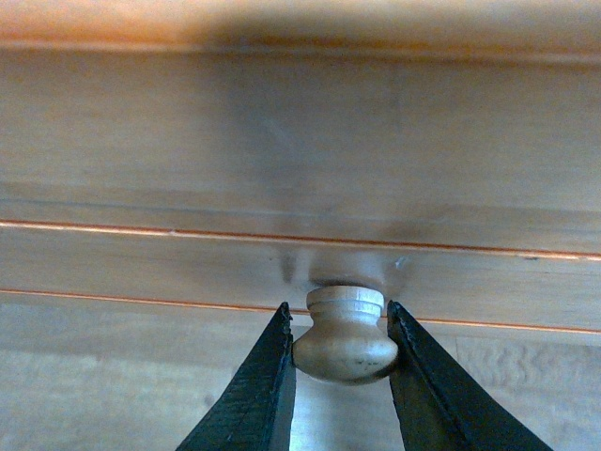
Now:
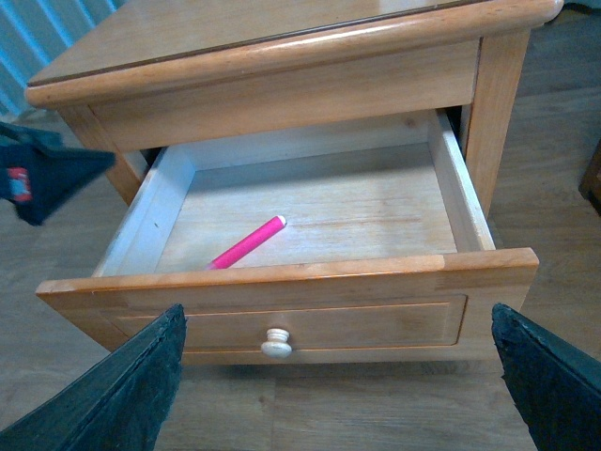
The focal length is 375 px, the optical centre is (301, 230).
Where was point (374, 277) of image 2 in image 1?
out of view
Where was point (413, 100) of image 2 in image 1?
out of view
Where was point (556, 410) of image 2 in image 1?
on the gripper
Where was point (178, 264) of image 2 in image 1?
out of view
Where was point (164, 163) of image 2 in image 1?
out of view
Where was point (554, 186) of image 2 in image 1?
out of view
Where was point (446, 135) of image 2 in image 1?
out of view
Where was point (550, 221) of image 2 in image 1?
out of view
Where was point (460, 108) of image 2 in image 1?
out of view
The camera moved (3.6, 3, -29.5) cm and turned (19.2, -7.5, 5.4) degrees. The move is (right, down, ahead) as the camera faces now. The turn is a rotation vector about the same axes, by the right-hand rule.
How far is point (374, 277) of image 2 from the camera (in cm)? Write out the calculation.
In image 1: out of view, so can't triangulate
Depth by eye ≈ 24.5 cm
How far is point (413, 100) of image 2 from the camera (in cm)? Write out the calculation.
In image 1: out of view, so can't triangulate
Depth by eye ≈ 34.5 cm
